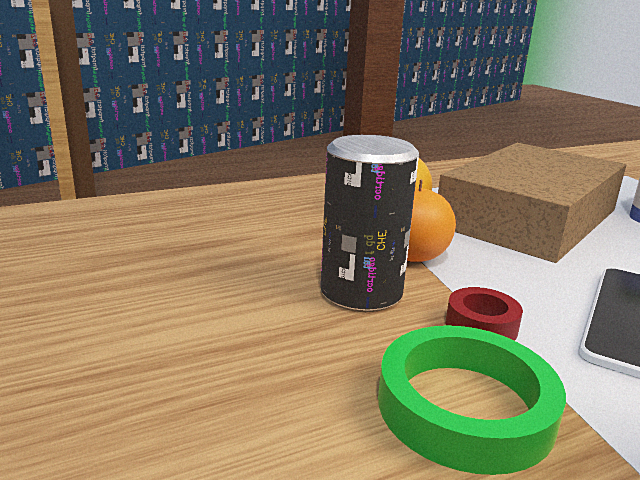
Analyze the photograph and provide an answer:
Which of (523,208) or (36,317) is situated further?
(523,208)

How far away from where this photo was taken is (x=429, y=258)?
498mm

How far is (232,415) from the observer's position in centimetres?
32.2

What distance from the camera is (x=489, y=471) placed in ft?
0.949

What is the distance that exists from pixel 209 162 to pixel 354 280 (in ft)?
8.935

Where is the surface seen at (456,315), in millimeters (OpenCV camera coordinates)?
(96, 53, 401)

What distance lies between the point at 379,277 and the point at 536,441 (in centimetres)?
16.2

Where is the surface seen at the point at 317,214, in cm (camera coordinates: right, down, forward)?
(-0.3, -2.7, 61.5)

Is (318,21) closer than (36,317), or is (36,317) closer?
(36,317)

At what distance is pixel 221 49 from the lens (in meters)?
3.036

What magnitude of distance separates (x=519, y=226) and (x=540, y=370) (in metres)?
0.229

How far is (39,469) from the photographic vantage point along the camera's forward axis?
281 mm

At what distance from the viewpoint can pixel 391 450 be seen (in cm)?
30.3

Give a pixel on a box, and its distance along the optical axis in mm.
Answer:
(532, 198), 519 mm

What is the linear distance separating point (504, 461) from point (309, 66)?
3.404 meters

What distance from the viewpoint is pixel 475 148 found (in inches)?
139.57

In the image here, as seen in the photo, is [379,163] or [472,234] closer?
[379,163]

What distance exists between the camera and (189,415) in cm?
32.1
